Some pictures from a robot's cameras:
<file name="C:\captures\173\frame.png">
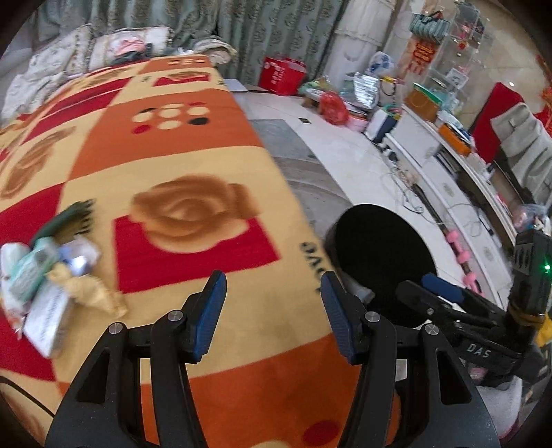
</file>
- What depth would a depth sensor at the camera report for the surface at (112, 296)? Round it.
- about 6 inches
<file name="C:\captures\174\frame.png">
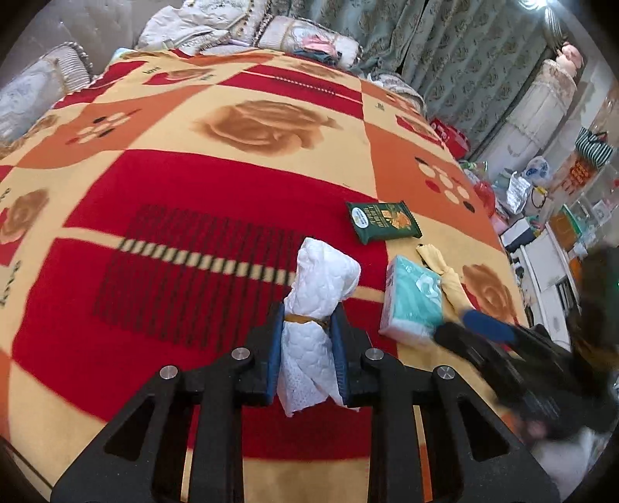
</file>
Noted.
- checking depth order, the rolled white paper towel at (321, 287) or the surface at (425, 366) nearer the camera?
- the rolled white paper towel at (321, 287)
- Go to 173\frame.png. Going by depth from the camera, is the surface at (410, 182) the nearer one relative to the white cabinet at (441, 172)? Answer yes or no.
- no
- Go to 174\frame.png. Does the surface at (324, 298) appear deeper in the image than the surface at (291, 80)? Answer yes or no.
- no
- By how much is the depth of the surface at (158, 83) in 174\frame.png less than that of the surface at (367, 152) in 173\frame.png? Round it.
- 43 inches
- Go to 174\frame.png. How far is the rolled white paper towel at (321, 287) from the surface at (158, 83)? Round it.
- about 24 inches
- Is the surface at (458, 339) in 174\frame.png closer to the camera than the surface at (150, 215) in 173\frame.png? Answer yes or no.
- yes
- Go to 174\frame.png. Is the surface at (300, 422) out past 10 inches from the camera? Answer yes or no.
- no
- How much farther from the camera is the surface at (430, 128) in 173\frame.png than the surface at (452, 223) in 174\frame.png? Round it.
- 30 inches
